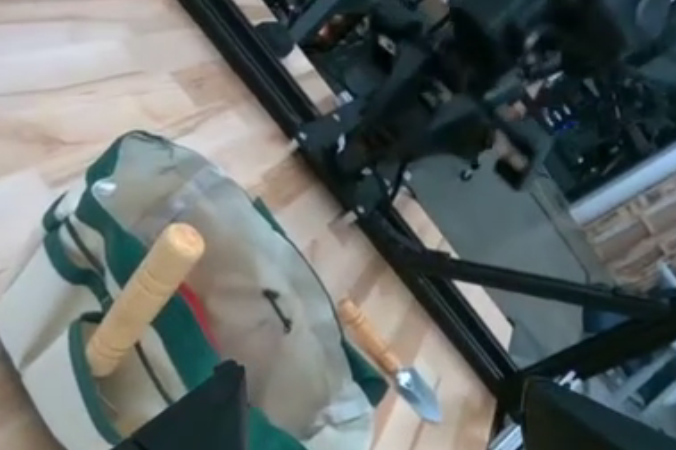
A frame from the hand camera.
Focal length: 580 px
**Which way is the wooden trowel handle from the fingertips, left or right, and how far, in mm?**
left by 95

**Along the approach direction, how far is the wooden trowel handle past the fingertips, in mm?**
124

